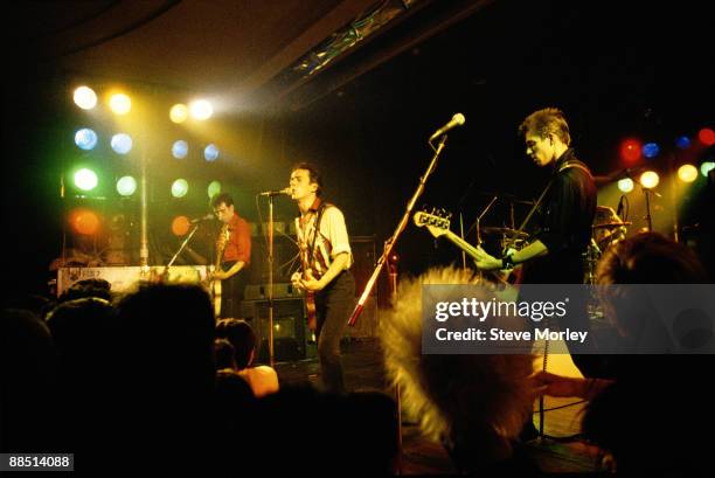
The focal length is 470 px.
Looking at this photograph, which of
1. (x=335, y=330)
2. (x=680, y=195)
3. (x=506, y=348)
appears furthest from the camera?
(x=680, y=195)

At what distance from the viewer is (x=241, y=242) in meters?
6.63

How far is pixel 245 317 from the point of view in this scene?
22.6ft

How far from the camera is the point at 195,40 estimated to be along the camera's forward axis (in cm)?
594

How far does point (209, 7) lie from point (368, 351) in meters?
4.97

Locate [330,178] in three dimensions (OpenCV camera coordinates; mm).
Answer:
(-504, -1116, 8711)

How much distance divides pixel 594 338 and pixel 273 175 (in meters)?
6.89

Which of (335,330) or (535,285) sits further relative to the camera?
(335,330)

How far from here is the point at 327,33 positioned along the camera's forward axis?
5.91 m

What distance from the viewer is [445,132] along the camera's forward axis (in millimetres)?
3715

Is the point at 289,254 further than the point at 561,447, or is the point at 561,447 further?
the point at 289,254

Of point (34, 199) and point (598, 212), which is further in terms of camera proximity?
point (598, 212)

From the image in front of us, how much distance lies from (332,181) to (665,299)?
7788mm

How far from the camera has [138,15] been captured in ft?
17.3

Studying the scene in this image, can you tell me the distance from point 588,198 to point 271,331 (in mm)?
2920

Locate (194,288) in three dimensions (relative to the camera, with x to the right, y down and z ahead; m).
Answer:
(-0.44, 0.13, 1.28)

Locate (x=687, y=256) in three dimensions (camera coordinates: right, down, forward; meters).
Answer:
(0.77, 0.04, 1.10)

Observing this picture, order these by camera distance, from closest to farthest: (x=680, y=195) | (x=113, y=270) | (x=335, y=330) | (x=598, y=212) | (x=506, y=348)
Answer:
(x=506, y=348) → (x=335, y=330) → (x=113, y=270) → (x=598, y=212) → (x=680, y=195)

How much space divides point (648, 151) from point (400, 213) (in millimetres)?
5858

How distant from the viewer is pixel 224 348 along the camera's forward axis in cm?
219

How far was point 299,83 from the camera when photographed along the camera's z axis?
7.16 m

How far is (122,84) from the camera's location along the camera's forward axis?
23.8ft

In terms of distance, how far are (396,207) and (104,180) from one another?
4.77 meters
